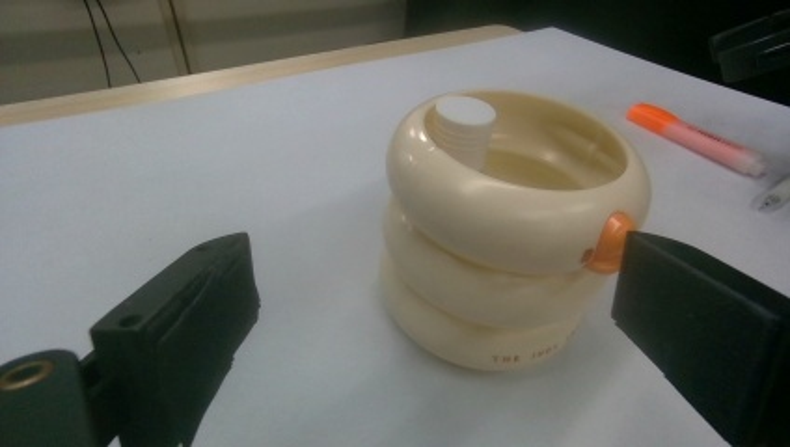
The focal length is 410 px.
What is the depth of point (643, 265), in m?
0.088
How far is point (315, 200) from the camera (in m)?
0.273
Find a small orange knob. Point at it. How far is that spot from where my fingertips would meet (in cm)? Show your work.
Where the fingertips would meet: pixel (429, 250), depth ~ 11.4 cm
Small orange knob: pixel (604, 259), depth ~ 13.1 cm
Ahead = object depth - fingertip depth = 13.1 - 11.4 = 1.7 cm
Right of the fingertips ~ 5.8 cm
Down from the fingertips ~ 0.4 cm
Total distance = sqrt(ahead**2 + right**2 + down**2) = sqrt(1.7**2 + 5.8**2 + 0.4**2) = 6.1 cm
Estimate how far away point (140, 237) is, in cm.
23.7
